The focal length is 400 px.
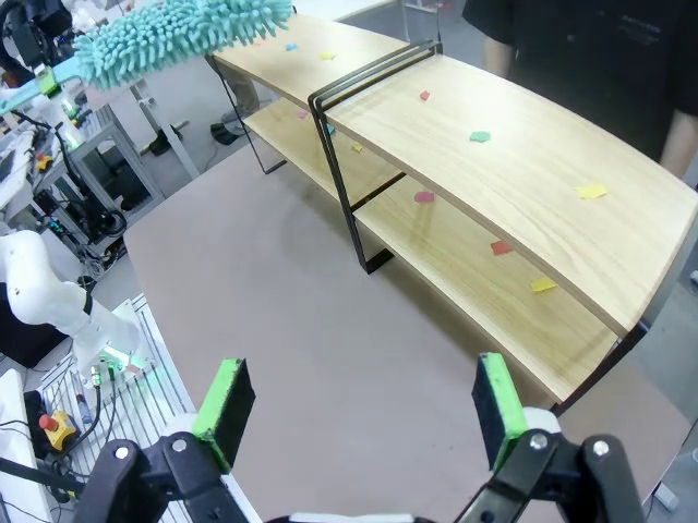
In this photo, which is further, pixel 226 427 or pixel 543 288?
pixel 543 288

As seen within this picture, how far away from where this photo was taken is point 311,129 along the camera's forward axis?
0.737m

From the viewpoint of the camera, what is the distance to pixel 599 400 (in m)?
0.497

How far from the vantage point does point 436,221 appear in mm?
549

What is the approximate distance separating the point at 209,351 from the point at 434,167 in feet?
1.756

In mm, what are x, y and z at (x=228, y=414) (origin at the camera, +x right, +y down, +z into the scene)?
(-38, 45, 113)

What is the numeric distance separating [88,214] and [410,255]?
2.320 m

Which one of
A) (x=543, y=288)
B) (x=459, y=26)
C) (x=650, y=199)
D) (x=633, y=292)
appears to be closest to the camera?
(x=633, y=292)

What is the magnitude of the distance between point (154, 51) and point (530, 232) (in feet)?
1.452

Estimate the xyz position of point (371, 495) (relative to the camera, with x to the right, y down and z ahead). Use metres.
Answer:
(0.031, 0.322, 0.499)

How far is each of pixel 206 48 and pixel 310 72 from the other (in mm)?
165

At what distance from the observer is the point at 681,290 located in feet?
3.965

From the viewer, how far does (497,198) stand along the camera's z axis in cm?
32.1

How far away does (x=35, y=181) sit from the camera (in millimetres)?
1643

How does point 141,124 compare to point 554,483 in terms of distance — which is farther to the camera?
point 141,124

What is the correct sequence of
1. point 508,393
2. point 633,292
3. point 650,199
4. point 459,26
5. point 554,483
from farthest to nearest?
point 459,26
point 650,199
point 633,292
point 508,393
point 554,483

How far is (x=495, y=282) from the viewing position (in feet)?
1.558

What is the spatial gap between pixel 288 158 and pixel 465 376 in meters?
0.484

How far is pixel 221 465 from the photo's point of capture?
0.103 meters

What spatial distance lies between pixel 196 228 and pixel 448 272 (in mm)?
634

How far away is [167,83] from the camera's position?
10.880 feet

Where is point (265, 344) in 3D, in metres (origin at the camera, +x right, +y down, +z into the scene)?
(-0.148, 0.132, 0.673)

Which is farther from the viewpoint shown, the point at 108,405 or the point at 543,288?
the point at 108,405
